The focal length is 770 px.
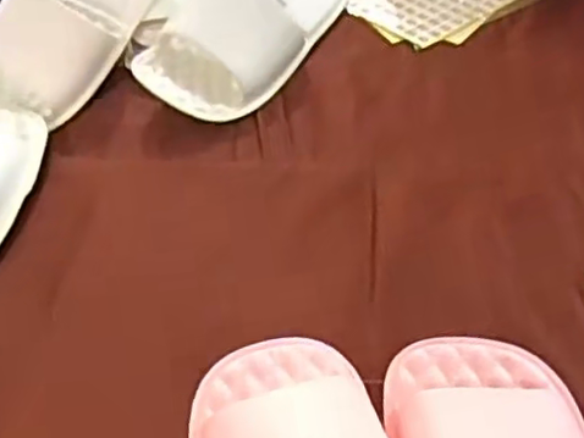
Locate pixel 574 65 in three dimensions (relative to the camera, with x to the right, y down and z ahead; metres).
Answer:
(0.224, -0.121, 0.627)

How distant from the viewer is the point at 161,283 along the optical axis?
1.596ft

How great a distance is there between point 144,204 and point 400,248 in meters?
0.18

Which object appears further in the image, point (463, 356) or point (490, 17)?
point (490, 17)

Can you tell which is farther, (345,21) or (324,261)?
(345,21)

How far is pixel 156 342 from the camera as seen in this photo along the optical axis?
0.46 meters

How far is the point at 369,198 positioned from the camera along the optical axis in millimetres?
529

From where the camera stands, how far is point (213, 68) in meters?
0.62

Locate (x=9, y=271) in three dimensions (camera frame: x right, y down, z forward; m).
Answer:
(-0.185, 0.034, 0.492)

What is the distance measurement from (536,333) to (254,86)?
29.0cm

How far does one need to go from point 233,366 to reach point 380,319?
97 millimetres

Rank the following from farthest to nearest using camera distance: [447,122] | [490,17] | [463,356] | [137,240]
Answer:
[490,17], [447,122], [137,240], [463,356]

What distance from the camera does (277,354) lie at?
419 millimetres

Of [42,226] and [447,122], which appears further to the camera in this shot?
[447,122]

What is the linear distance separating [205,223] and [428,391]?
0.653 feet

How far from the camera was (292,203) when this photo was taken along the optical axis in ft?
1.74

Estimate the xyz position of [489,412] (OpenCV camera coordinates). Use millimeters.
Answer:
(101, 99, 388)

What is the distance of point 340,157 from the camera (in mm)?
560

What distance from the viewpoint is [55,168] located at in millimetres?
560

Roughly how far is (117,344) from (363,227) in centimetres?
17.6

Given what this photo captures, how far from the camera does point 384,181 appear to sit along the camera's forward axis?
0.54 meters

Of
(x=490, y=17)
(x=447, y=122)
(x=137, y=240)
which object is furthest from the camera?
(x=490, y=17)

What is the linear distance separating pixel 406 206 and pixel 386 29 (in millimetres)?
222
